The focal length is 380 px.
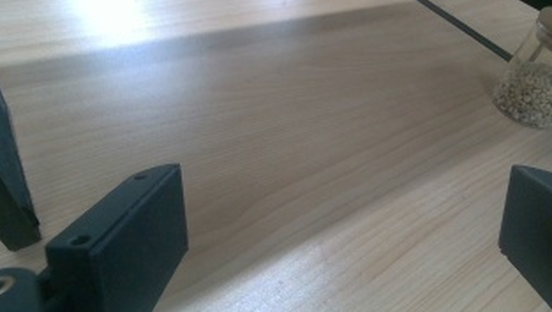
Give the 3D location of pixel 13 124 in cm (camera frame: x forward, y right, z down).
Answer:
(23.9, -15.4, -1.9)

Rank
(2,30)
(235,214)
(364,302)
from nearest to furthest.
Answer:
(364,302) < (235,214) < (2,30)

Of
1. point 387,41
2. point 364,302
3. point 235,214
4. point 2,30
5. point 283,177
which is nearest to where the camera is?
point 364,302

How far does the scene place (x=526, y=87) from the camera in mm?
289

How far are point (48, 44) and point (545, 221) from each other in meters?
0.331

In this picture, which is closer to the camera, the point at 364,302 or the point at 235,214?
the point at 364,302

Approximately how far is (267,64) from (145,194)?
24.8 cm

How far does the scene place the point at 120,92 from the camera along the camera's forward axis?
269 millimetres

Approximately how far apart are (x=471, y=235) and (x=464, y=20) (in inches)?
12.43

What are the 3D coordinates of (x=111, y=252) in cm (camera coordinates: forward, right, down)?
(6.8, -2.8, 1.7)

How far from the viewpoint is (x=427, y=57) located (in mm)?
361

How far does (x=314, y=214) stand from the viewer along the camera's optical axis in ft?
0.713

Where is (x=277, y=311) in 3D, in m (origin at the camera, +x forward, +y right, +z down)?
(0.177, 0.001, 0.072)

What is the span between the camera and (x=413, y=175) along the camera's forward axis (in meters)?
0.248

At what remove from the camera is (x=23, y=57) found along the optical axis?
0.936 feet

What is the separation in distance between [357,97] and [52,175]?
0.209 meters

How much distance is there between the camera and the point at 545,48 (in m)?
0.267

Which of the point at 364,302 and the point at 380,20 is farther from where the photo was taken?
the point at 380,20

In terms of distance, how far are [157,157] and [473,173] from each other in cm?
21.0

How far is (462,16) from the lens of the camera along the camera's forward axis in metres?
0.439

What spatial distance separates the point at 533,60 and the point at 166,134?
0.902 feet

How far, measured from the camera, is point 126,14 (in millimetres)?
345
